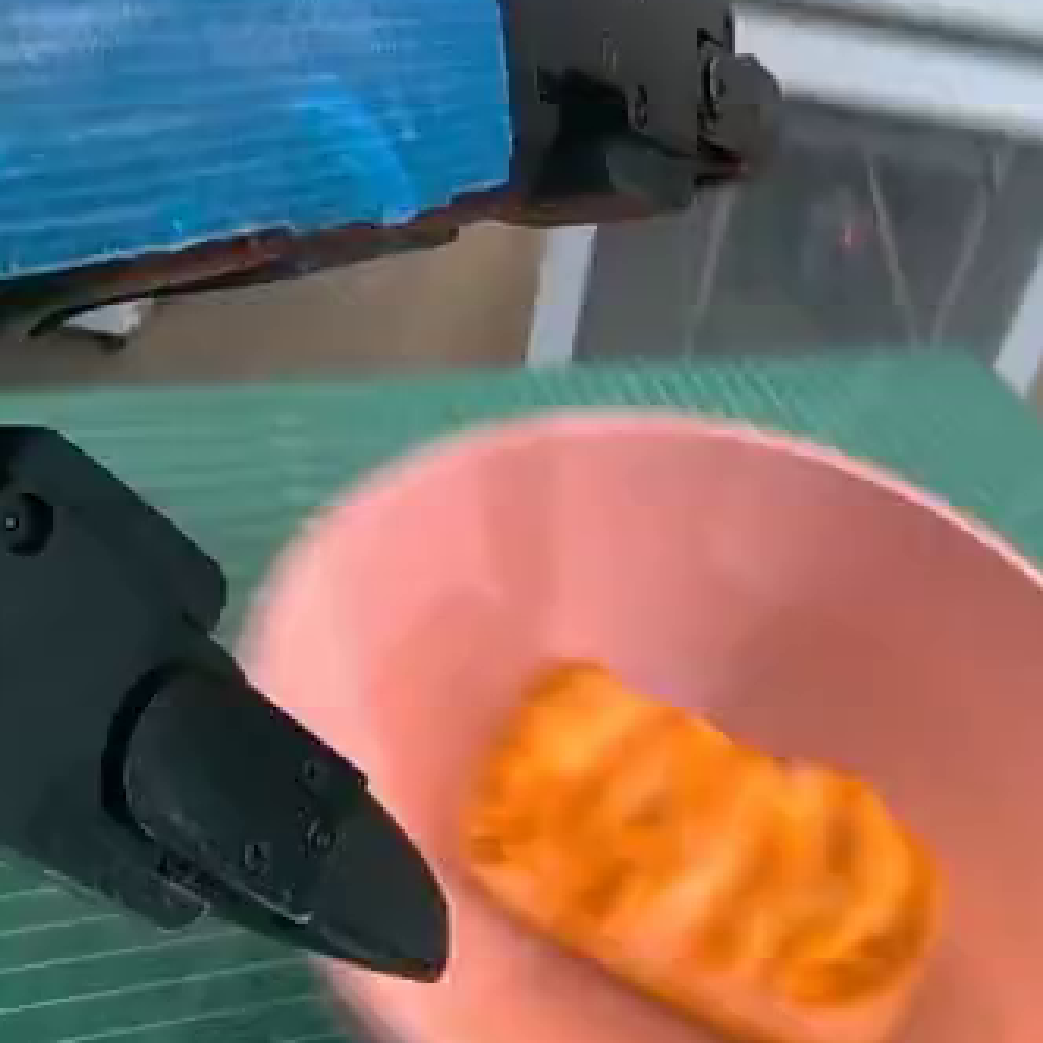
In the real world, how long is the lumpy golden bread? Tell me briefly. close to 10.5 centimetres
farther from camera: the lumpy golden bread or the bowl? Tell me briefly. The bowl is the more distant one.
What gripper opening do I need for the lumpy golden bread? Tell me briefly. That'd be about 5.8 centimetres.
